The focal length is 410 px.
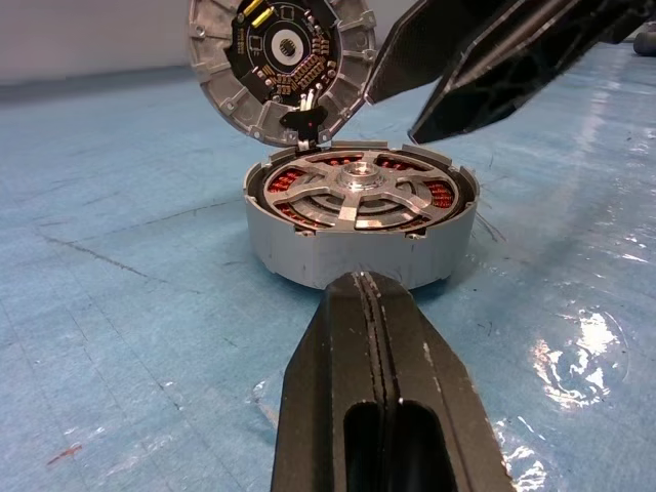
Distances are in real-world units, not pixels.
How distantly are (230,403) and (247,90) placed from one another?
0.441 feet

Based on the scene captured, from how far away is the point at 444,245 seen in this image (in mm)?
141

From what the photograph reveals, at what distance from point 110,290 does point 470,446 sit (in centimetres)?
14.6

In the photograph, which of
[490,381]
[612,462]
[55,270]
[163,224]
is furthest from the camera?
[163,224]

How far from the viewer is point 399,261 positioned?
0.451ft

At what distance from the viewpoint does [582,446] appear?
103 millimetres

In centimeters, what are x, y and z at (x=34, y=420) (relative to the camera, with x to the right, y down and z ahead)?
(-8.0, 4.8, 11.0)

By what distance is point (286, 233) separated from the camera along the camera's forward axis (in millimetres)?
139

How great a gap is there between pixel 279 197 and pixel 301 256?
0.102 feet

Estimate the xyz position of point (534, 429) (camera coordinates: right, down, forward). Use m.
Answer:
(0.057, 0.050, 0.107)

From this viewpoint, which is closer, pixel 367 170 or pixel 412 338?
pixel 412 338

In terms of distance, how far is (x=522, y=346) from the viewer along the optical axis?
0.132 metres

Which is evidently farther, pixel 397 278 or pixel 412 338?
pixel 397 278

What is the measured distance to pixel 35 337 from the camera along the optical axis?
0.445 feet

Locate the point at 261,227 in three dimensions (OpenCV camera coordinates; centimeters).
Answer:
(-2.3, -0.7, 14.7)

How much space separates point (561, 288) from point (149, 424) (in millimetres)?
154

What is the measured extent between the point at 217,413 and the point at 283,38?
0.165 meters

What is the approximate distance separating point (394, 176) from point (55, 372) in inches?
5.49

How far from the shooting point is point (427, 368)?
6.6 centimetres

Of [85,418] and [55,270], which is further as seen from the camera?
[55,270]

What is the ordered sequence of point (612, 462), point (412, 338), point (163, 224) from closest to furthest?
point (412, 338) < point (612, 462) < point (163, 224)

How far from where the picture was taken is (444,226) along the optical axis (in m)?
0.137

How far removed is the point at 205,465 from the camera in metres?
0.099
